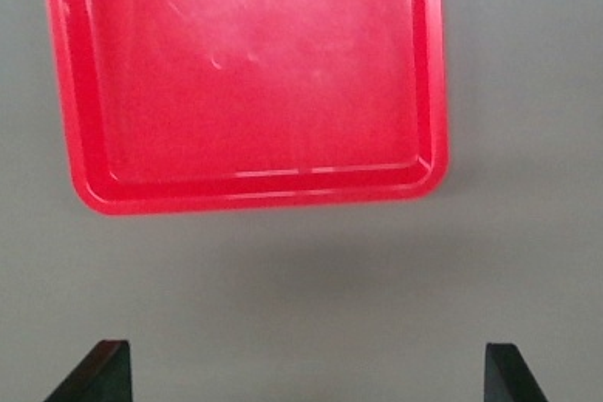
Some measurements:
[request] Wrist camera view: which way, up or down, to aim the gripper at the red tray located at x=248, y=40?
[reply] Looks like up.
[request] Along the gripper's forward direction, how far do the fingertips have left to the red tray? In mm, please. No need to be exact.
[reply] 376 mm in the pointing direction.
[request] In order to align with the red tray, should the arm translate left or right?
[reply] Going by the photo, left.
